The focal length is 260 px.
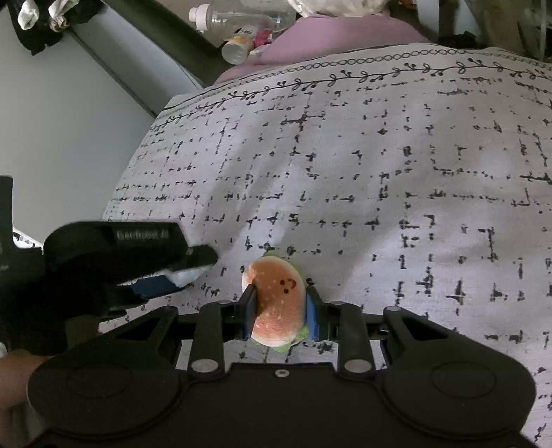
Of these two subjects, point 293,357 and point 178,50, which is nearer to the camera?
point 293,357

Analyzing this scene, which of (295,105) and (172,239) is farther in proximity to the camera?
(295,105)

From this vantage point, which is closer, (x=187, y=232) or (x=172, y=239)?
(x=172, y=239)

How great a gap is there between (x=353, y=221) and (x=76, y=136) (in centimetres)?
133.9

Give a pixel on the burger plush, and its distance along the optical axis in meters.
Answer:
(276, 305), 0.126 meters

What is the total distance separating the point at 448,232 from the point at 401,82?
0.508ft

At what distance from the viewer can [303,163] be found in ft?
0.701

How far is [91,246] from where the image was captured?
0.321 ft

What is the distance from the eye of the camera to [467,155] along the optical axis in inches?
5.61

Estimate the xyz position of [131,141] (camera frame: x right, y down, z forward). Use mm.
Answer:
(-788, -453, 1215)

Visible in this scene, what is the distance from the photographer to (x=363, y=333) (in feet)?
0.237

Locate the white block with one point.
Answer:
(187,275)

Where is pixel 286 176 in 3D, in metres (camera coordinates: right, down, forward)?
(0.009, -0.040, 0.216)

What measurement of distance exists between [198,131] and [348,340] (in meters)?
0.316

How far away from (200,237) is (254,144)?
10.3cm

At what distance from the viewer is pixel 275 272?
0.133m

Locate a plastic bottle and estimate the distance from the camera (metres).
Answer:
(239,21), 0.429 metres

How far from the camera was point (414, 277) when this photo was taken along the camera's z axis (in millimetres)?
133

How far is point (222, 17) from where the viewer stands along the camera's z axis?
1.318 ft

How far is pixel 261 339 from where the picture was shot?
0.422ft
